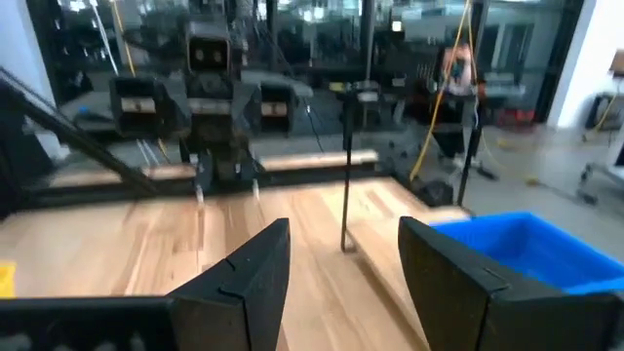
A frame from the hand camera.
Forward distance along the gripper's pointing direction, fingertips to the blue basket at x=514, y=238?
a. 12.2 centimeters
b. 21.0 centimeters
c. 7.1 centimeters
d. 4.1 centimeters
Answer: b. 21.0 centimeters
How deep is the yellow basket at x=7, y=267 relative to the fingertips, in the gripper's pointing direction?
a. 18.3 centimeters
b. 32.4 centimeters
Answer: a. 18.3 centimeters
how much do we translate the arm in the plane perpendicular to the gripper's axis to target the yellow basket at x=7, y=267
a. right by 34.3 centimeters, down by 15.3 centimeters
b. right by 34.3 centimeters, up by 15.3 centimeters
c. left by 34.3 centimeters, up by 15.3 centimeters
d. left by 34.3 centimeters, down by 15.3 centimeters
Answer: d. left by 34.3 centimeters, down by 15.3 centimeters
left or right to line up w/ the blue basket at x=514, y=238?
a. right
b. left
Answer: a. right
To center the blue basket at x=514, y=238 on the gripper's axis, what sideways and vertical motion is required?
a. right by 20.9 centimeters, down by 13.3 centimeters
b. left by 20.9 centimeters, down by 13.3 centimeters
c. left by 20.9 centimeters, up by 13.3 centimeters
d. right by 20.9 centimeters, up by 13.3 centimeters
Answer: a. right by 20.9 centimeters, down by 13.3 centimeters
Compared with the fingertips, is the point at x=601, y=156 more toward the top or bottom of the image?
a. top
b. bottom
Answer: a. top
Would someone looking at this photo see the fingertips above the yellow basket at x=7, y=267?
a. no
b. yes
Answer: b. yes
